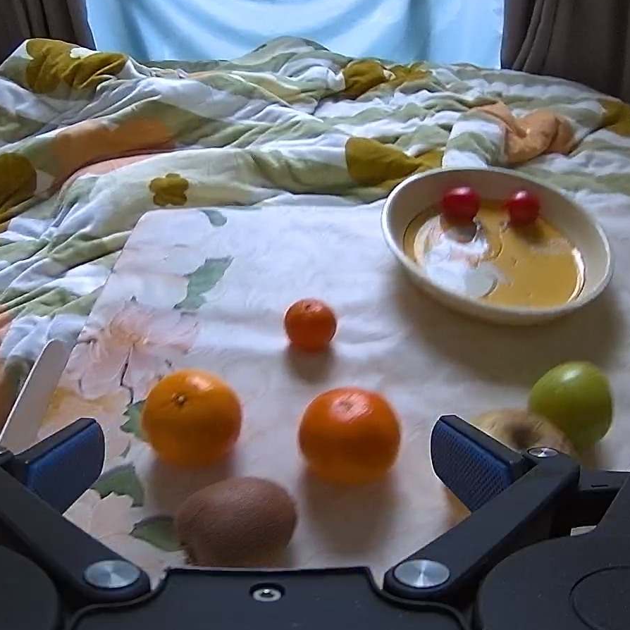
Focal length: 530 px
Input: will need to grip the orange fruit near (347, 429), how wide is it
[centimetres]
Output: Just about 5.5 cm.
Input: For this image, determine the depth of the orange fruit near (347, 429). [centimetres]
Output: Approximately 26.9 cm.
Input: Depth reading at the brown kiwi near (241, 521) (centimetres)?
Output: About 23.9 cm from the camera.
